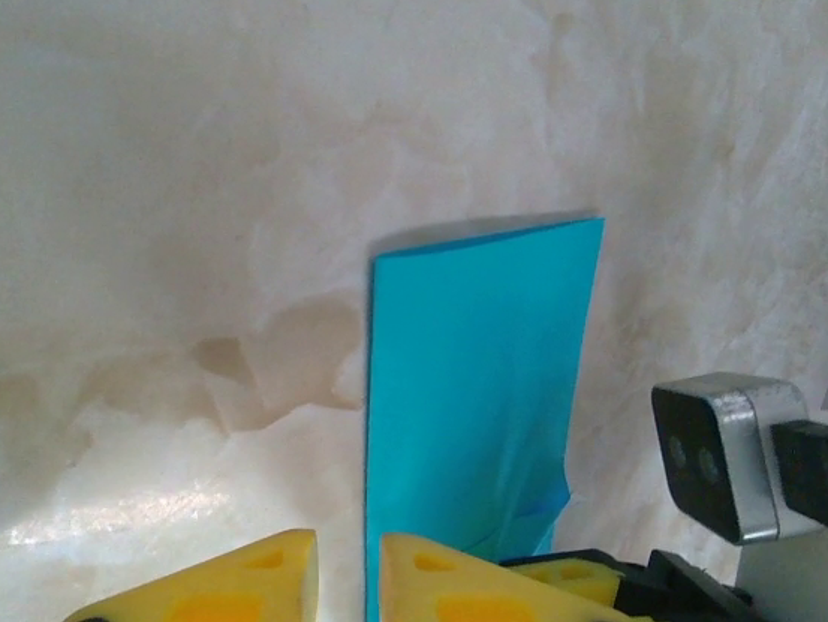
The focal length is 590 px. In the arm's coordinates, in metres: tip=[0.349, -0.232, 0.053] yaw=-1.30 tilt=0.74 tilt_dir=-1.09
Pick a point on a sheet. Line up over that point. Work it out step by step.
Sheet: pixel (473, 372)
Going straight down, the gripper lands at: (229, 471)
Offset right in the picture ≈ 0.076 m
Offset up in the picture ≈ 0.004 m
Picture right, in the arm's axes = (cos(yaw), sin(yaw)) = (cos(-1.30), sin(-1.30)) = (0.267, -0.964)
Picture up, in the arm's axes = (-sin(yaw), cos(yaw)) = (0.964, 0.267)
Move = offset right × picture right + offset up × picture up = 0.076 × (0.267, -0.964) + 0.004 × (0.964, 0.267) = (0.024, -0.072) m
Target = tip + move = (0.349, -0.232) + (0.024, -0.072) = (0.373, -0.304) m
Distance to move = √(0.024² + (-0.072)²) = 0.076 m
Lined up before the move (within 0.02 m)? 0.076 ≥ 0.02, so no
